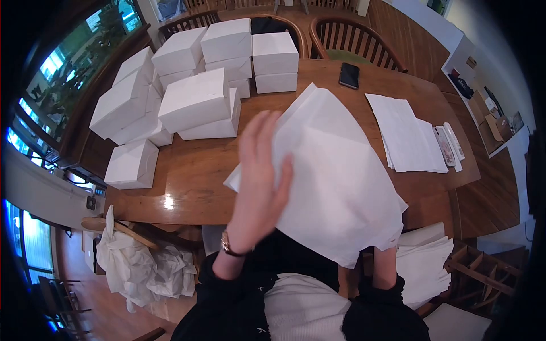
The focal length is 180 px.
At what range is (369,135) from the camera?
45.1cm

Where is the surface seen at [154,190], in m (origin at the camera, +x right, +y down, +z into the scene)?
(-0.329, 0.047, 0.404)

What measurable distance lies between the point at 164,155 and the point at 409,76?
3.945 feet

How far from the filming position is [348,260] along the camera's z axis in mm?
297

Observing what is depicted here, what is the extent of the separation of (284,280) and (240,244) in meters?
0.223

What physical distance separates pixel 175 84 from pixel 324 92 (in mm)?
361

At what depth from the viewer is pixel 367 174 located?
0.844ft

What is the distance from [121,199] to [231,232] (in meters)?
0.460

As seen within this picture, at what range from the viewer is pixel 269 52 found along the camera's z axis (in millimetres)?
392

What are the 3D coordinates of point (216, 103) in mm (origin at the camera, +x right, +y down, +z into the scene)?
(-119, -147, 335)

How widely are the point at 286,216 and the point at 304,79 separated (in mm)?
495

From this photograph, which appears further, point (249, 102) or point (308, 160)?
point (249, 102)

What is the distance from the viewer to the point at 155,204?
1.269 feet

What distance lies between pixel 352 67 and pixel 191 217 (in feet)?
2.521

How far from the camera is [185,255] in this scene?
1.942 feet

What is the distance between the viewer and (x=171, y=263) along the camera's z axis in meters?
0.450

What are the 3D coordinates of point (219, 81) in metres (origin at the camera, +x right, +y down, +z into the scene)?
(-0.121, -0.207, 0.342)

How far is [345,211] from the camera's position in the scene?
0.263m

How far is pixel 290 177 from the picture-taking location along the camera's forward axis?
216 millimetres
